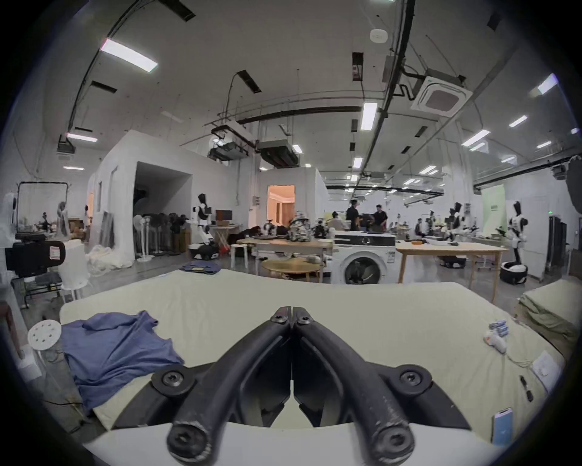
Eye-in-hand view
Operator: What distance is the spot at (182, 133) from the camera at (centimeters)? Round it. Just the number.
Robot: 580
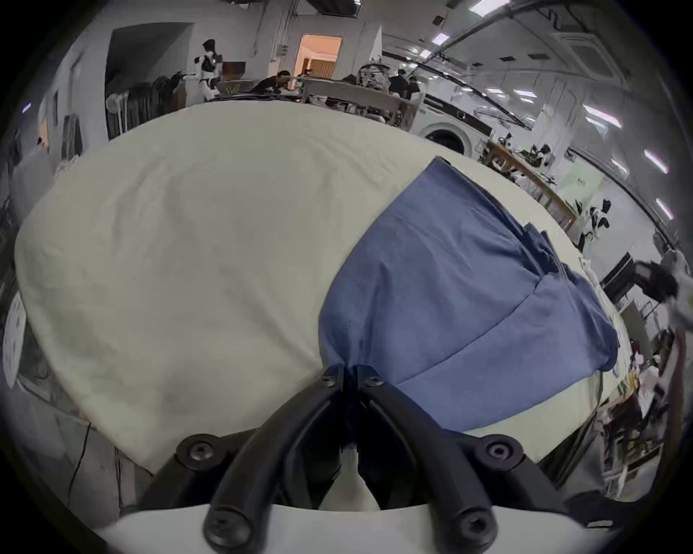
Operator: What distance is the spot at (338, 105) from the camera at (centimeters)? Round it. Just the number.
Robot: 156
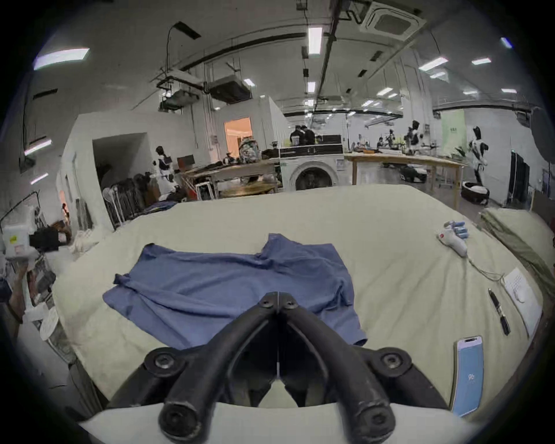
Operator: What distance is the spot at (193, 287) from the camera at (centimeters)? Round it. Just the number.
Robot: 34
